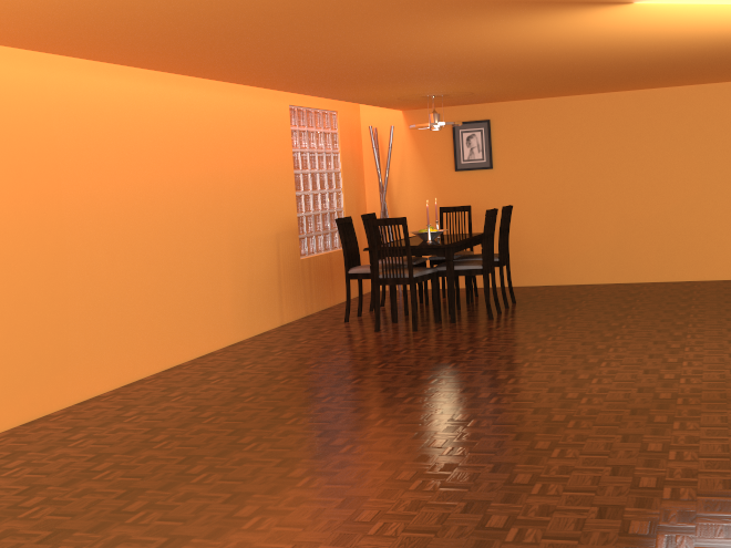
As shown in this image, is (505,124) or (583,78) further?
(505,124)

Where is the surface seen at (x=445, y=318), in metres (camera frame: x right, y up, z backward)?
(0.61, -0.33, -7.37)

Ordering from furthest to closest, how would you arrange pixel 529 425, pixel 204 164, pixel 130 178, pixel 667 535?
pixel 204 164, pixel 130 178, pixel 529 425, pixel 667 535

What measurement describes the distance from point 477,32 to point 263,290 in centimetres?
330

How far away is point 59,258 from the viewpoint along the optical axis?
5116 mm

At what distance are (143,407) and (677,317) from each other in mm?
3652

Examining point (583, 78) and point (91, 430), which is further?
point (583, 78)

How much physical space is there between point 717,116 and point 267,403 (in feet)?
17.5

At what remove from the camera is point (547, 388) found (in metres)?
4.75

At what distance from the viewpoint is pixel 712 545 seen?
105 inches

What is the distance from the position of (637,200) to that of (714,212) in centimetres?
67

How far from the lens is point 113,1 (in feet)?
11.0

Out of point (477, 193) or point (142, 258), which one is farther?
point (477, 193)

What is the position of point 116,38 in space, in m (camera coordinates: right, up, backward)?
(-1.03, 0.98, -4.11)

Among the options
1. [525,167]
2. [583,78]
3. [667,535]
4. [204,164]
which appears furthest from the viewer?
[525,167]

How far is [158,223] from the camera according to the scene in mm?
6015

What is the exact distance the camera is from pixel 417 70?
19.6 ft

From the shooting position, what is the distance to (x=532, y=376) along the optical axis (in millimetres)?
5033

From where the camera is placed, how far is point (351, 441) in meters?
4.04

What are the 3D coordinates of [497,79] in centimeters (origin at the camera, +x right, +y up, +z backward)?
(93, 136, -682)

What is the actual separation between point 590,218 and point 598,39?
3929 millimetres

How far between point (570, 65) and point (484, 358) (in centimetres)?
202

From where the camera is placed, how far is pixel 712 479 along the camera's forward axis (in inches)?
126
